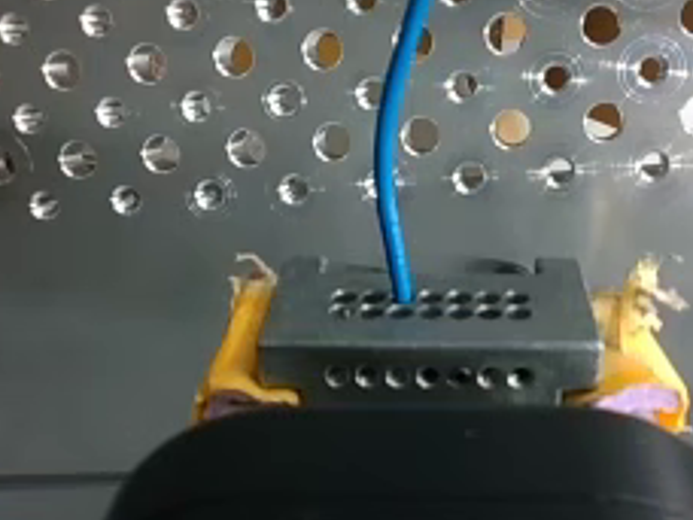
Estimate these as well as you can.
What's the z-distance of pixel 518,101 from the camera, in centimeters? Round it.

Around 20 cm.

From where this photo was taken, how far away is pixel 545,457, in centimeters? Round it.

About 8 cm from the camera.

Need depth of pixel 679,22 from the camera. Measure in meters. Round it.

Roughly 0.18 m.

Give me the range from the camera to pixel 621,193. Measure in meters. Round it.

Roughly 0.19 m from the viewpoint.

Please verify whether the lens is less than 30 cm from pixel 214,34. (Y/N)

Y.

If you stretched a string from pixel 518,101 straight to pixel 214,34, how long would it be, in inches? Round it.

Around 3 in.

